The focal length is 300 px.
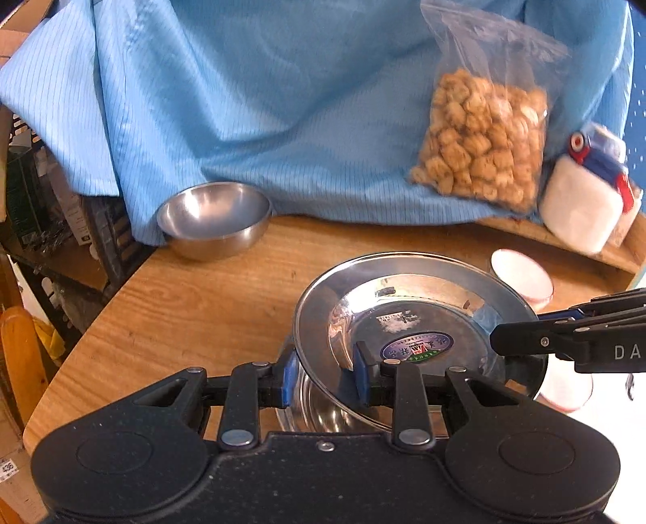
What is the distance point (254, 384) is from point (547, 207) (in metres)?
0.401

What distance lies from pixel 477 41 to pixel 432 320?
32.7cm

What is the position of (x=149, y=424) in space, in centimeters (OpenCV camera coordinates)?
(-4.3, 3.6, 5.8)

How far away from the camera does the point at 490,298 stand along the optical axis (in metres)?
0.191

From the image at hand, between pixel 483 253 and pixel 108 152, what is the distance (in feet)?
1.532

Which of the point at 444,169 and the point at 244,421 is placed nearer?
the point at 244,421

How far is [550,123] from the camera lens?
0.892 feet

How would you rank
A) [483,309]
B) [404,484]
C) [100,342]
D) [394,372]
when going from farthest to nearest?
[100,342]
[483,309]
[394,372]
[404,484]

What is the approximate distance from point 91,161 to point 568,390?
1.572 ft

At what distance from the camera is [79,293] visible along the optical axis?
0.330 metres

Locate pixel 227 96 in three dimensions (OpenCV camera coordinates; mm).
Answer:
(-118, -216, 299)

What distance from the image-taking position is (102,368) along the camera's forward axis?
0.197 m

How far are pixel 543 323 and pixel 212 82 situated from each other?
38.2cm

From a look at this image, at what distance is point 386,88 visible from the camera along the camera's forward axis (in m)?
0.344

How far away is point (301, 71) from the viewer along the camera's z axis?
0.948 feet

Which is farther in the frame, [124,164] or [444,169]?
[444,169]

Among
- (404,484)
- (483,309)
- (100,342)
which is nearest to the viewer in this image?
(404,484)

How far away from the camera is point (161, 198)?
0.982 ft

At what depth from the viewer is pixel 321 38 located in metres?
0.253

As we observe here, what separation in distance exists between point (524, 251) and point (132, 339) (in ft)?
1.716

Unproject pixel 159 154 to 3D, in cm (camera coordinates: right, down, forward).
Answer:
(-18.5, -13.6, 27.7)

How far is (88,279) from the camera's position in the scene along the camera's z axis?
32.0 cm
